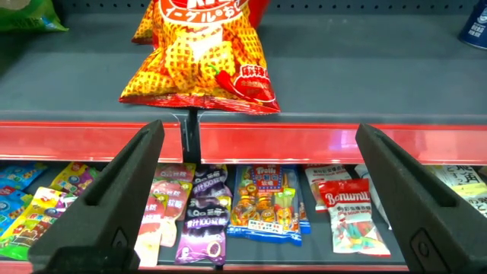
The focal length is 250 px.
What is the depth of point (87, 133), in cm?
23.1
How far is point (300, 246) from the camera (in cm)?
57.0
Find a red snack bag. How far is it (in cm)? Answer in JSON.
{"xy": [345, 195], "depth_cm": 63.6}
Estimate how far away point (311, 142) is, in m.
0.231
